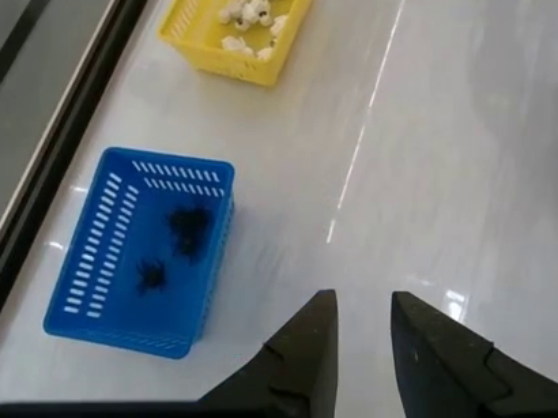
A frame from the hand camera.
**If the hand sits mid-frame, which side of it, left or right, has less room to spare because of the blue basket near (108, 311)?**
left

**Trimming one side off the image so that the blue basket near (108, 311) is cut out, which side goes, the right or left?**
left

